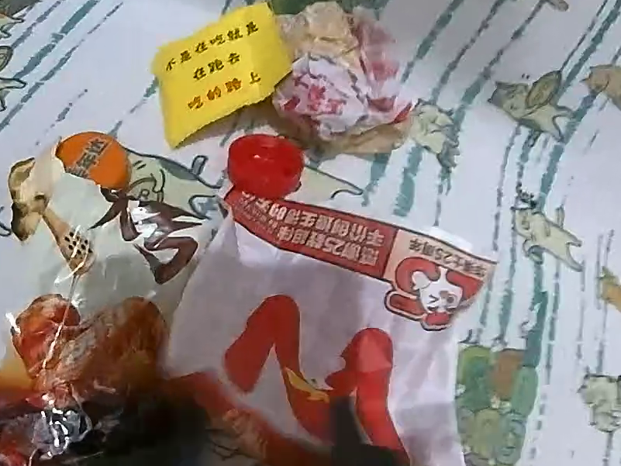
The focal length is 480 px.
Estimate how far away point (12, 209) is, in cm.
15.9
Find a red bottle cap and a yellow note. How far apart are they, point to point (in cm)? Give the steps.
Red bottle cap: at (266, 165), depth ≈ 18.3 cm
Yellow note: at (218, 82), depth ≈ 17.7 cm
Offset in the image plane ≈ 3.8 cm
Depth offset = 18.3 - 17.7 = 0.6 cm
Straight-line distance = √(offset in the image plane² + depth offset²) = √(3.8² + 0.6²) = 3.8 cm
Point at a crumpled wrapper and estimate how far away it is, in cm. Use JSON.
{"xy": [342, 82], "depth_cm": 16.1}
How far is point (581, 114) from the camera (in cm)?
20.3
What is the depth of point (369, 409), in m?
0.16
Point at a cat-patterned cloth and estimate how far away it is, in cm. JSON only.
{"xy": [617, 198], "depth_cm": 21.8}
